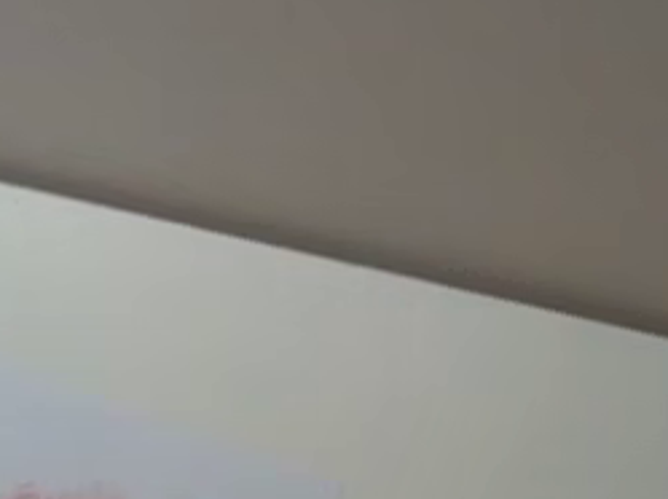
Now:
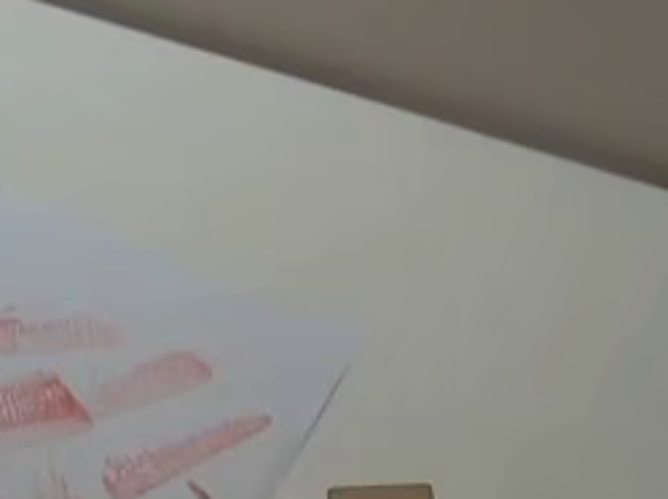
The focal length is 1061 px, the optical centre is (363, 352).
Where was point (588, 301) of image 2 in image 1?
[546, 441]
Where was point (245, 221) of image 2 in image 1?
[235, 387]
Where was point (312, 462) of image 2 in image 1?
out of view
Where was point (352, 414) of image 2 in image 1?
out of view
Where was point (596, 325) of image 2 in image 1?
[554, 464]
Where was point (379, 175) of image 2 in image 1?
[355, 334]
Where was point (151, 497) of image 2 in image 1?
out of view
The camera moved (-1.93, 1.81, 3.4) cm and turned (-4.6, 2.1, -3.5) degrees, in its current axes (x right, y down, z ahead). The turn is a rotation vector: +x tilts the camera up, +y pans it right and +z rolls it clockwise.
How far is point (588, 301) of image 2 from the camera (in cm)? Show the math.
Match in image 1: (546, 441)
Lens distortion: small
Corrected for the turn = (546, 441) rotated by (4.6, -2.1, 3.5) degrees = (502, 365)
Disparity in x = 502 - 588 = -86 px
Pixels from centre = 502 - 363 = 139 px
Depth = (focal length * move right - pixels from centre * move ahead) / disparity = (1061 * (-1.93) - 139 * 3.4) / (-86) = (-2047.73 - 472.6) / (-86) = -2520.33 / (-86) = 29.3 cm
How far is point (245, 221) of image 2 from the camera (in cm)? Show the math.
Match in image 1: (235, 387)
Lens distortion: small
Corrected for the turn = (235, 387) rotated by (4.6, -2.1, 3.5) degrees = (196, 293)
Disparity in y = 293 - 221 = 72 px
Pixels from centre = 293 - 352 = -59 px
Depth = (focal length * move down - pixels from centre * move ahead) / disparity = (1061 * 1.81 - (-59) * 3.4) / 72 = (1920.41 - (-200.6)) / 72 = 2121.01 / 72 = 29.5 cm
